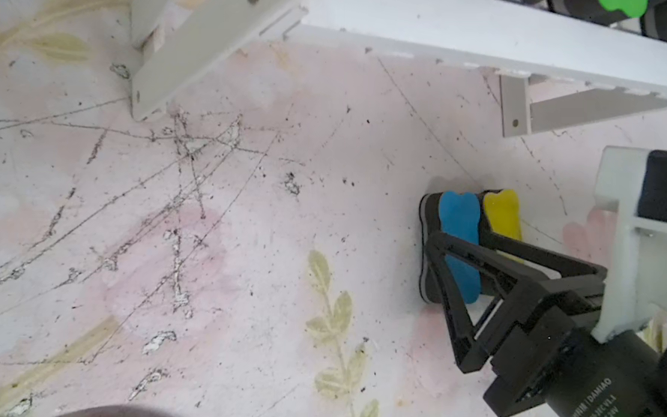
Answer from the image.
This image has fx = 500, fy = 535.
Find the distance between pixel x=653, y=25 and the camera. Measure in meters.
0.258 m
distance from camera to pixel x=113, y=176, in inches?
9.5 in
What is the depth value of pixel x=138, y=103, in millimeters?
241 mm
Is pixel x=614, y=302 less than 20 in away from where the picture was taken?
Yes
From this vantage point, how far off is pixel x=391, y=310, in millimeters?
337 mm
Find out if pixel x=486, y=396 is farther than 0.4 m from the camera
No
